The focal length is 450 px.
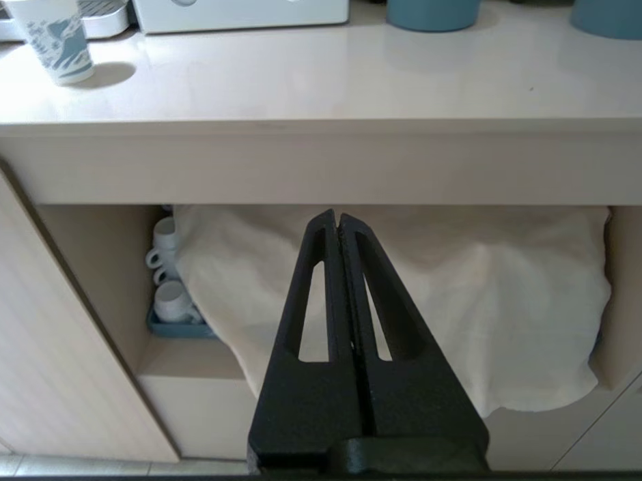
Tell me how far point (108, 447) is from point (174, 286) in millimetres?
482

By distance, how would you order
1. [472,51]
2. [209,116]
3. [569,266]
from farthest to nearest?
[569,266] > [472,51] > [209,116]

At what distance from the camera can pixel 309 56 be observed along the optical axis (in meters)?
0.540

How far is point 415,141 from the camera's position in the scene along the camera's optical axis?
44.1 cm

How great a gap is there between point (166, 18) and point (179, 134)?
26.4 cm

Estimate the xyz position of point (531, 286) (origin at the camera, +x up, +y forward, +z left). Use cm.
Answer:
(-7.3, 72.3, -33.3)

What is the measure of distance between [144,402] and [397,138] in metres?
0.695

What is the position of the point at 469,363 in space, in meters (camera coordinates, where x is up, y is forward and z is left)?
(-0.204, 0.746, -0.245)

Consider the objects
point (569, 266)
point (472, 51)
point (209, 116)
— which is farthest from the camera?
point (569, 266)

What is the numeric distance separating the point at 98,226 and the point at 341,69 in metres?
0.426

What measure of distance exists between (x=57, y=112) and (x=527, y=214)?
27.03 inches

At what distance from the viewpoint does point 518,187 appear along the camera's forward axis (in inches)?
18.80

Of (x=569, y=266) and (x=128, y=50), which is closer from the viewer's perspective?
(x=128, y=50)

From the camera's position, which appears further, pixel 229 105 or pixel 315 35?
pixel 315 35

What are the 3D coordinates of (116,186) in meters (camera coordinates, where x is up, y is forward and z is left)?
(0.062, 0.493, 0.232)

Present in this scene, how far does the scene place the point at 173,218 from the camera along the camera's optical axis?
32.00 inches

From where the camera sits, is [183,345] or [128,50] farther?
[183,345]

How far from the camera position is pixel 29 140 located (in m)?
0.453

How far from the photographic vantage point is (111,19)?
599 mm

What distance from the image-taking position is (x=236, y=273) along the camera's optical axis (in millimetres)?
757

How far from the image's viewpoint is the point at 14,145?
45.9 cm

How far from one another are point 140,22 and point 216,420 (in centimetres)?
72.4

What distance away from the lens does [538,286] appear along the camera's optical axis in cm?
72.5
